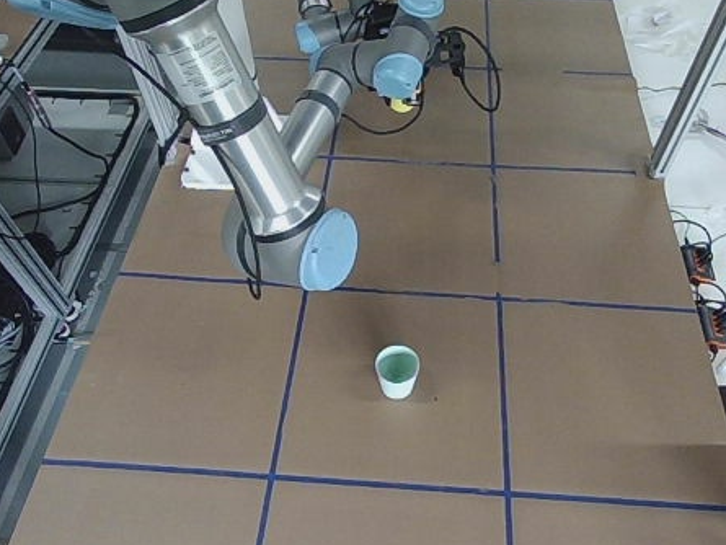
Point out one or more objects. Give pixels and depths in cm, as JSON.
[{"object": "orange black connector strip", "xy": [717, 319], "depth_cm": 128.5}]
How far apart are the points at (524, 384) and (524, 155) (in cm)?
64.2
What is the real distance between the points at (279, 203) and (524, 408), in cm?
59.0
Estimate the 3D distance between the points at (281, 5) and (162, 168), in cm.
77.5
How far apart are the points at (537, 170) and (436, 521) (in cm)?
87.7
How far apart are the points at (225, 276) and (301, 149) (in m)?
0.38
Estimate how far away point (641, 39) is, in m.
1.94
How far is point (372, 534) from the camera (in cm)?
96.8
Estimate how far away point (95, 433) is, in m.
1.06
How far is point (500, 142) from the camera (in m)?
1.51
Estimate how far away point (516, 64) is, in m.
1.71
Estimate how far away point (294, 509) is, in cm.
98.8
